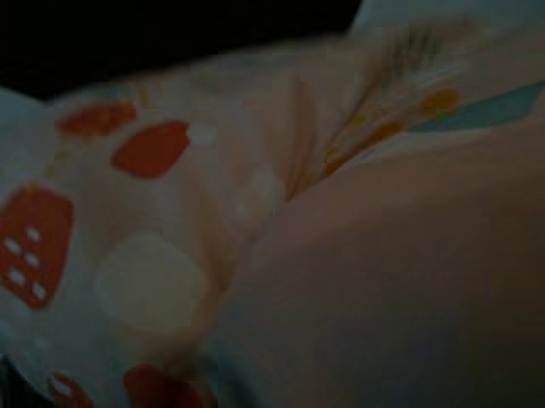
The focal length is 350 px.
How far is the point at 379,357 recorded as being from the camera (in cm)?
8.4

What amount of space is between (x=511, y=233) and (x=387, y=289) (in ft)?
0.108

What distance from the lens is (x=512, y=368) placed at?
76 millimetres

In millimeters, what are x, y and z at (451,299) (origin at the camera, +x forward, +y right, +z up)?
(83, 43, -24)

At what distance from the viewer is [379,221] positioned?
0.091m

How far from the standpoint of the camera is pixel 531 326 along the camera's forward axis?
75mm

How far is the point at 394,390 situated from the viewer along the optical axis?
0.082 meters

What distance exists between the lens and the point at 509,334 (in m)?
0.078

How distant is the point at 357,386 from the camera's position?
0.275ft

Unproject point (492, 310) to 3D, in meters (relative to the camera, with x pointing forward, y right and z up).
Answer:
(0.080, 0.051, -0.026)

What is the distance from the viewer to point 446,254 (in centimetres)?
8.6

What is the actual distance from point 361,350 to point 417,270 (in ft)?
0.079
